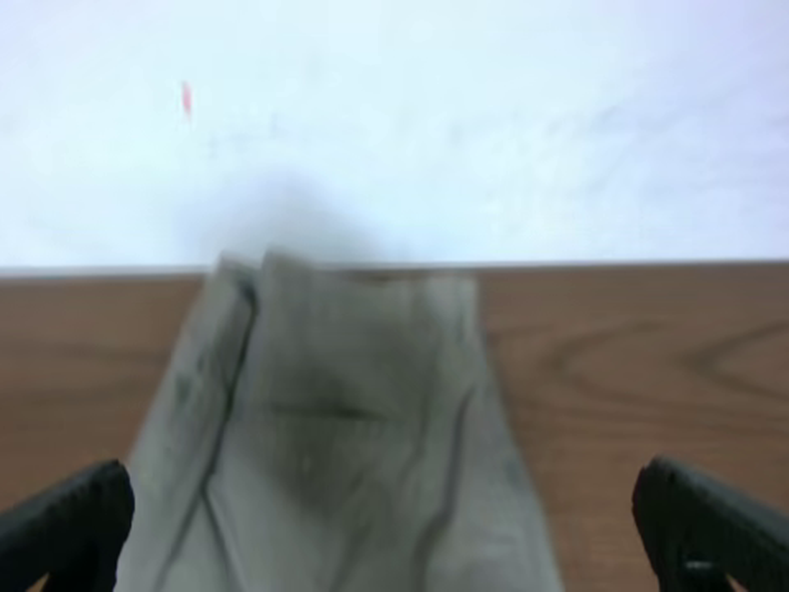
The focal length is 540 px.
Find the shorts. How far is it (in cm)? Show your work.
Pixel: (334, 428)
Opposite edges: (145, 422), (505, 422)
Apparent size = 505 - 145 = 360 px
True size ≈ 21.8 cm
Distance = focal length · true size / apparent size = 540 · 21.8 / 360 = 32.7 cm
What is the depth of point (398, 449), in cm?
33.3
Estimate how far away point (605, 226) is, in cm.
44.1
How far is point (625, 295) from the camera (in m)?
0.45
